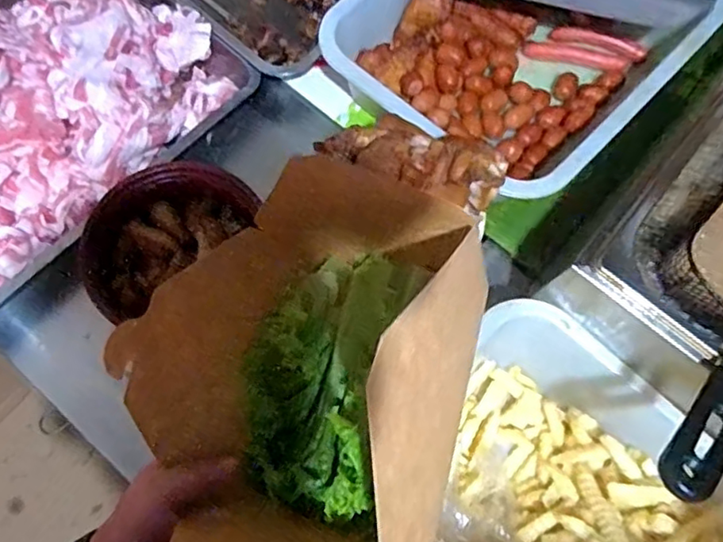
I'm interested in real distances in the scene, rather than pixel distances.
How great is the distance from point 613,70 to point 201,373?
0.62 metres

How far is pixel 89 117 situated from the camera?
60.1 centimetres

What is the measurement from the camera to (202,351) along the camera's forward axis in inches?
13.91

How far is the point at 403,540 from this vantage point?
0.29 meters

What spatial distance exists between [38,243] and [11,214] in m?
0.04

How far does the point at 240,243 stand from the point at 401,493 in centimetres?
17.2

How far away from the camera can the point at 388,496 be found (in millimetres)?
257

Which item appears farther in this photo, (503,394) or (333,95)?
(333,95)

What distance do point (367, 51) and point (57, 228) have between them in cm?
38.2

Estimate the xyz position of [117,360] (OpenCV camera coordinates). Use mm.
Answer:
(-134, 49, 315)

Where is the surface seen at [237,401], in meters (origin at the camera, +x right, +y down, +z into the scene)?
(-0.079, 0.082, 0.367)

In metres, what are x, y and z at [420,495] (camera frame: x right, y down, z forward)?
(0.028, 0.110, 0.292)

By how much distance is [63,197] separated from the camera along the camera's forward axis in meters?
0.59

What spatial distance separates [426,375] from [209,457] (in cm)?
16.2

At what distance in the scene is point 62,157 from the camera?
2.012ft

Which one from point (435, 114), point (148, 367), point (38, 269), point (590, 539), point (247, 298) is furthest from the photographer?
point (435, 114)

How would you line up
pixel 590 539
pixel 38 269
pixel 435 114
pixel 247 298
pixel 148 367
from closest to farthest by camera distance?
pixel 148 367 → pixel 247 298 → pixel 590 539 → pixel 38 269 → pixel 435 114

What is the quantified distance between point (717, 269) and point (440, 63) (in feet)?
1.15

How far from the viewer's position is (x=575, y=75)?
2.427 feet

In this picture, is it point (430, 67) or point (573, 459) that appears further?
point (430, 67)

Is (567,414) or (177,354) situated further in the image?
(567,414)

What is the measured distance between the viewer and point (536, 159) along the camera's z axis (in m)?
0.69

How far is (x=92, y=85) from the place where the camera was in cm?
59.2
